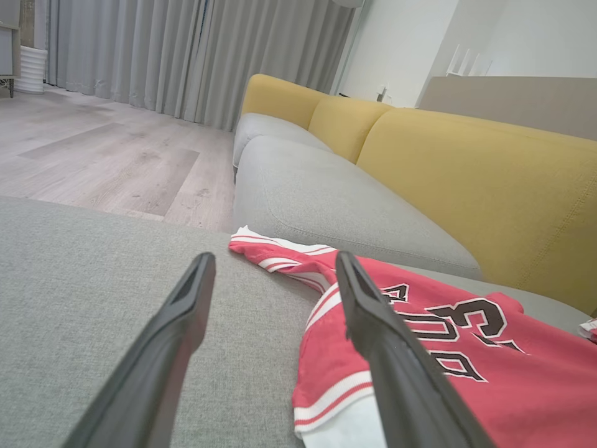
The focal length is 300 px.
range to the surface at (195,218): 122 centimeters
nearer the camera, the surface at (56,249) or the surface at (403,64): the surface at (56,249)
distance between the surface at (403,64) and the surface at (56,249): 230 centimeters
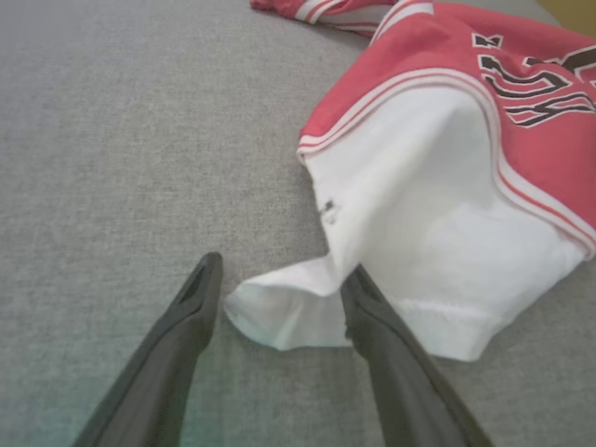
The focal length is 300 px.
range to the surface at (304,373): 9 centimeters
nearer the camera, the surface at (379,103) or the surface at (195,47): the surface at (379,103)
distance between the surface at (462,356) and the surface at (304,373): 5 centimeters
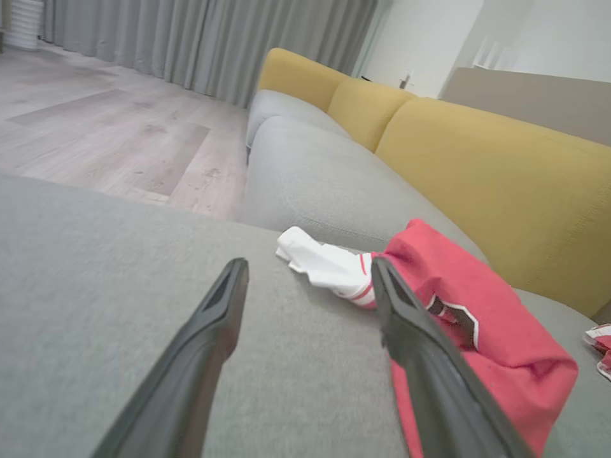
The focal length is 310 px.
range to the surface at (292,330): 24 centimeters
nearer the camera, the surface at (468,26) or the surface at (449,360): the surface at (449,360)
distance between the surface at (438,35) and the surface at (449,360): 238 centimeters
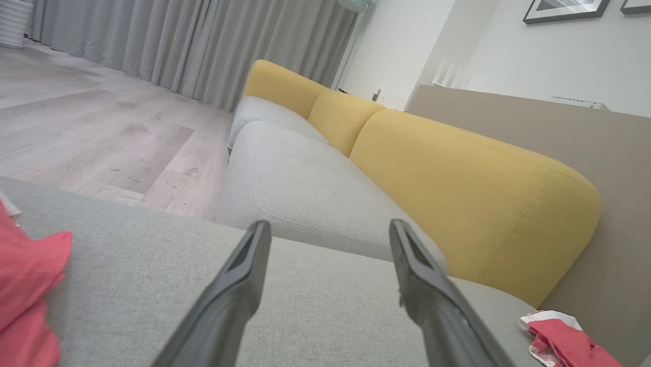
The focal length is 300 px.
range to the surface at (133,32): 299 centimeters
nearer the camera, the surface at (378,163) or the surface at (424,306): the surface at (424,306)
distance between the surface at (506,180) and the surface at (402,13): 213 centimeters
